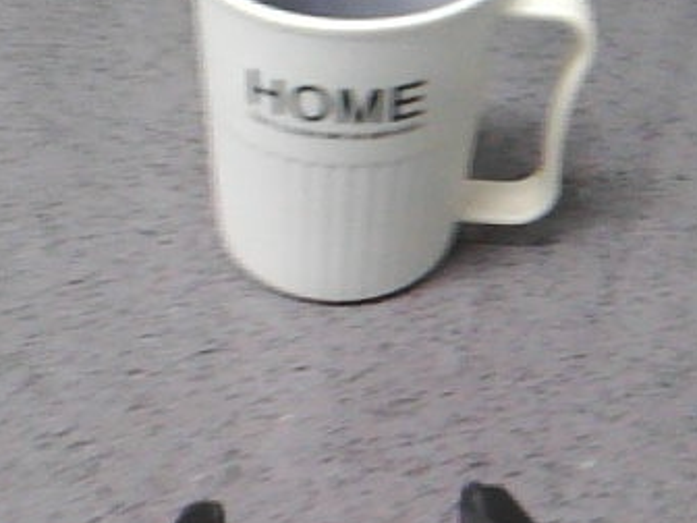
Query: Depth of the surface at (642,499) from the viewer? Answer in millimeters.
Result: 261 millimeters.
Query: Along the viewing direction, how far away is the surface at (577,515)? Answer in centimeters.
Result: 25.7 centimeters.
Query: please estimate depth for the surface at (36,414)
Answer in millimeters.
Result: 272 millimeters.
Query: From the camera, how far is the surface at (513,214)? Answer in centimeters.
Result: 31.8 centimeters.
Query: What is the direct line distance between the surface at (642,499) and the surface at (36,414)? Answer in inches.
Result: 6.3 inches.
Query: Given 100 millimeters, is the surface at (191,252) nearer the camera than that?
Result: No.
